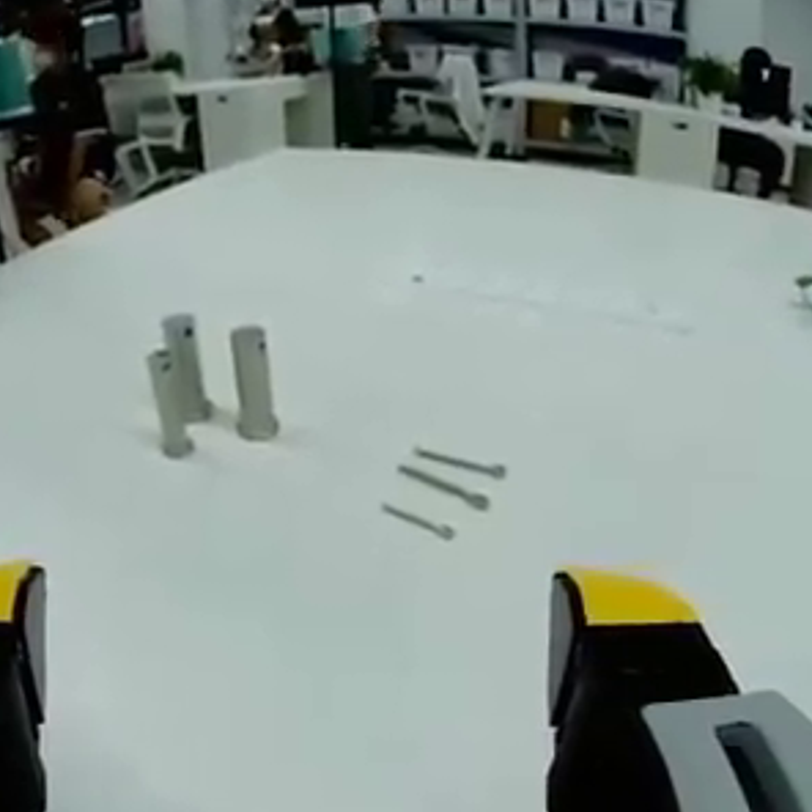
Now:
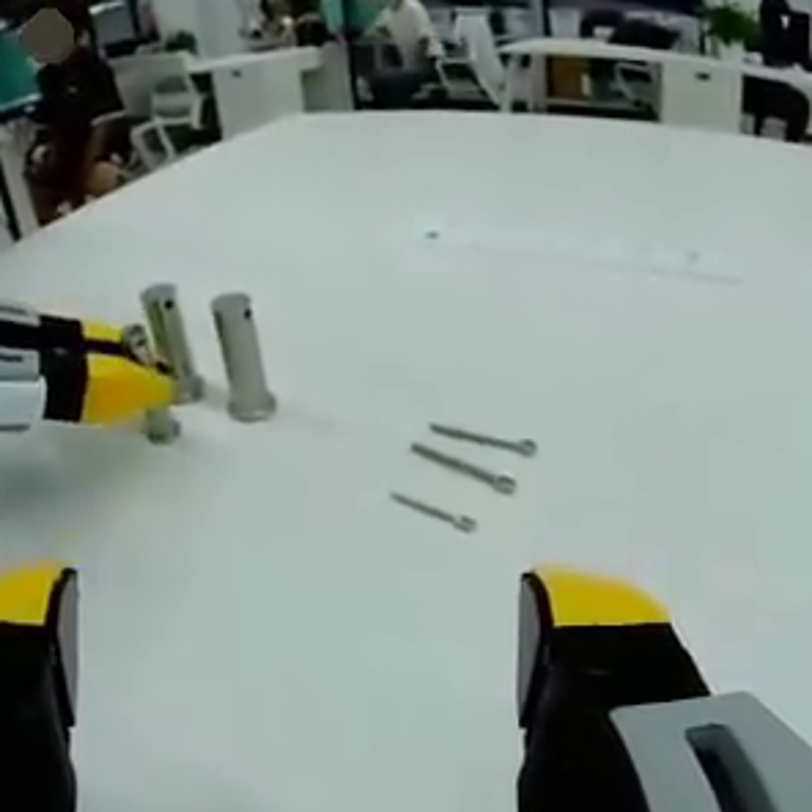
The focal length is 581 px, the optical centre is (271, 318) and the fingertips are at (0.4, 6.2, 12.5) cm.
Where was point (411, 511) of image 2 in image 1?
[399, 521]
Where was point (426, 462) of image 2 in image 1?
[411, 480]
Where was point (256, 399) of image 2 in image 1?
[262, 421]
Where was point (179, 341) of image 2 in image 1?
[194, 366]
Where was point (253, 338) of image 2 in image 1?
[265, 368]
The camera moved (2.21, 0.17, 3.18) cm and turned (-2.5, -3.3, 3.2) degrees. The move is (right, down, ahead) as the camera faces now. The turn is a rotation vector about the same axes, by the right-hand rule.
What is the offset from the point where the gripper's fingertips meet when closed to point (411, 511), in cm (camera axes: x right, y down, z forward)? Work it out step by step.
Match in image 1: (399, 521)
Lens distortion: small
With the camera's turn undone = (399, 521) rotated by (2.5, 3.3, -3.2) degrees = (443, 487)
Shift in x = 443 - 411 = 32 px
Pixels from centre = 443 - 271 = 172 px
Depth = (focal length * move right - pixels from centre * move ahead) / shift = (581 * 2.21 - 172 * 3.18) / 32 = (1284.01 - 546.96) / 32 = 737.05 / 32 = 23.0 cm
Right of the camera: about 5.9 cm
Down from the camera: about 8.1 cm
Offset = (right, down, depth) - fingertips = (5.9, 8.1, 23.0) - (0.4, 6.2, 12.5) = (5.5, 1.9, 10.5) cm
Between the fingers? no
